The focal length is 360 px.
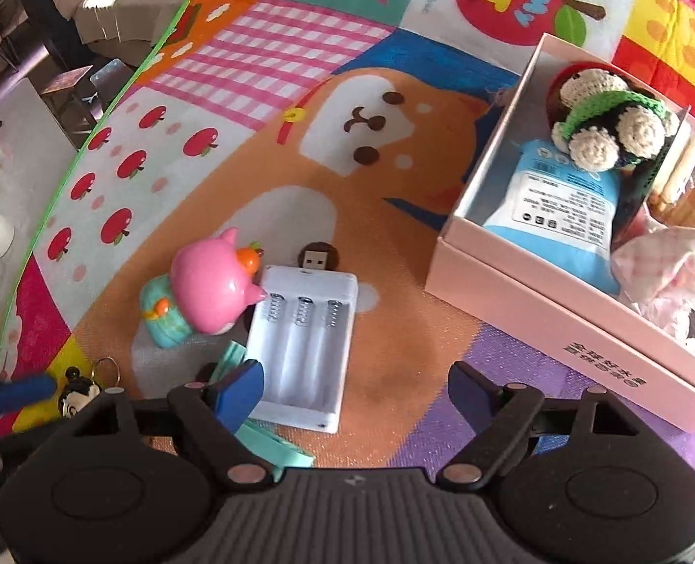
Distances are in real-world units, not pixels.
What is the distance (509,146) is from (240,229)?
0.540ft

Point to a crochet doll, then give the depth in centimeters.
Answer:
[604,120], 12.8 centimeters

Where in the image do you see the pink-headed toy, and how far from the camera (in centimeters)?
[210, 286], 16.2 centimeters

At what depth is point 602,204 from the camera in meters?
0.15

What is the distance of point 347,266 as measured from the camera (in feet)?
0.65

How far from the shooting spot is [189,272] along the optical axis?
6.43 inches

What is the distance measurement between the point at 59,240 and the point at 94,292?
8.3 cm

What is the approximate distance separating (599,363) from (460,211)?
0.336ft

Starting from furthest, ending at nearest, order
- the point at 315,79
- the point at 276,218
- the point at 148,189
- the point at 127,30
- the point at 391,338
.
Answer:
the point at 127,30, the point at 315,79, the point at 148,189, the point at 276,218, the point at 391,338

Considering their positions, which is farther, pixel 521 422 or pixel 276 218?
pixel 276 218

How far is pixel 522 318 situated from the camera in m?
0.15

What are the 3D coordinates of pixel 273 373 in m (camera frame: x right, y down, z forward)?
(-0.031, 0.038, 0.148)

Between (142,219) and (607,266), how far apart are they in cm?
28.1

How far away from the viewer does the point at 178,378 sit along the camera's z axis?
179mm

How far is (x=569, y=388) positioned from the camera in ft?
0.53

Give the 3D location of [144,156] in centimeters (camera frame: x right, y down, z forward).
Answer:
(-16.9, -10.4, 25.7)

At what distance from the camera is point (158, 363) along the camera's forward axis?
184mm

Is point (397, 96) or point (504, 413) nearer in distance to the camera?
point (504, 413)

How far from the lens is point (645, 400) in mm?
137
